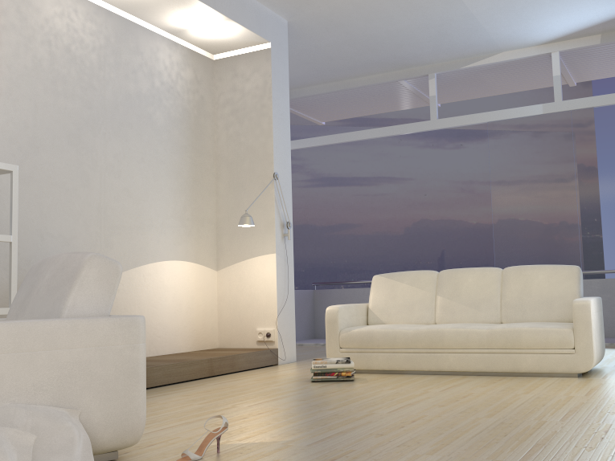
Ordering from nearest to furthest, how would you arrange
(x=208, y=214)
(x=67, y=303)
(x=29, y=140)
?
1. (x=67, y=303)
2. (x=29, y=140)
3. (x=208, y=214)

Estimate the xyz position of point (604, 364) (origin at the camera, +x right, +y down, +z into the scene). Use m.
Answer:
(2.52, 1.14, 5.97)

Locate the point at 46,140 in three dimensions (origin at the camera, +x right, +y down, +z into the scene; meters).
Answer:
(-2.00, -0.69, 5.54)

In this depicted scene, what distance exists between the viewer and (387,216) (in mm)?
13988

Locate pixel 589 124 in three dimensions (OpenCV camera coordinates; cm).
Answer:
(327, -124, 816)

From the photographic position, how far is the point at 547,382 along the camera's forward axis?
192 inches

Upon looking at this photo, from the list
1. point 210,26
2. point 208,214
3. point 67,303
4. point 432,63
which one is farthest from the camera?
point 432,63

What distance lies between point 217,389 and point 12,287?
155 centimetres

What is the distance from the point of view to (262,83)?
726cm

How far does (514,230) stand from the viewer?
8.49m

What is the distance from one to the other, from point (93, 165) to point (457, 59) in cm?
498

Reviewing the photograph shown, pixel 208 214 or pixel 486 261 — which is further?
pixel 486 261

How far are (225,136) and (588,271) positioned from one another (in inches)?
171

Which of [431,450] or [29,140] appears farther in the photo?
[29,140]

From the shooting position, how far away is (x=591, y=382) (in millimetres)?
4793

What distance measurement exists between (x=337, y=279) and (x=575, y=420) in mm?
10284

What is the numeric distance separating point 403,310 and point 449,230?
8176 millimetres

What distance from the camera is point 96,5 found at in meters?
6.12

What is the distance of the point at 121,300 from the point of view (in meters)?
6.13

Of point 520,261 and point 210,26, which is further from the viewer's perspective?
point 520,261

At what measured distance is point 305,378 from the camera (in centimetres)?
566

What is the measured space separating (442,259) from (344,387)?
31.0ft

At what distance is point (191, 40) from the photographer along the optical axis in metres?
7.15
